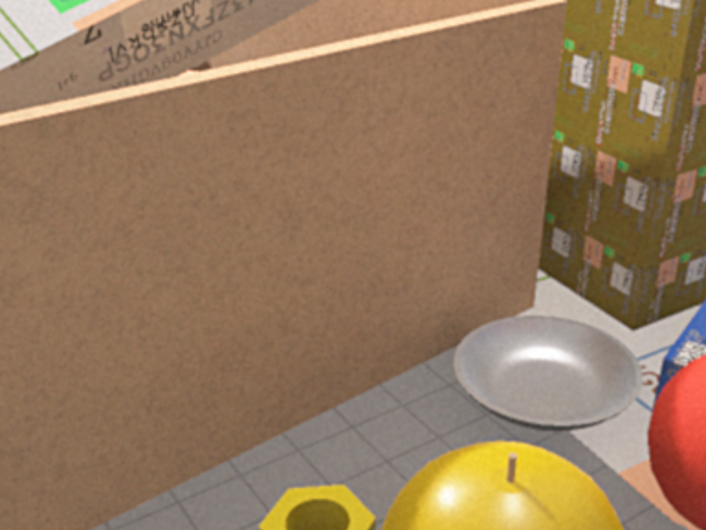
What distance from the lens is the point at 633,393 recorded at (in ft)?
1.295

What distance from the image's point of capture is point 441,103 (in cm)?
39.0

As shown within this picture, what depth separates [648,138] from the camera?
430mm

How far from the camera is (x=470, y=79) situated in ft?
1.299

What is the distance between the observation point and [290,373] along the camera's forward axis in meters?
0.395

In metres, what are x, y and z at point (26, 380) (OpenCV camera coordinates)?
(-0.115, 0.041, 0.314)

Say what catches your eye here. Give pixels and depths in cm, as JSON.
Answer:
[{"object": "bowl", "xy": [547, 373], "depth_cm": 43.5}, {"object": "box", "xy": [644, 83], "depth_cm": 42.4}, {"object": "nut", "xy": [318, 519], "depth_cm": 34.5}]

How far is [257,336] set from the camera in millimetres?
374

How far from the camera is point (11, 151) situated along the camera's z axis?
282 mm

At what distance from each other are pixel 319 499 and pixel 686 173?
0.249 metres

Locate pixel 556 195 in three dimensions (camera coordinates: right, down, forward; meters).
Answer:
(0.118, -0.040, 0.503)

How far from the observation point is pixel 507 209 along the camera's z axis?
1.471 ft
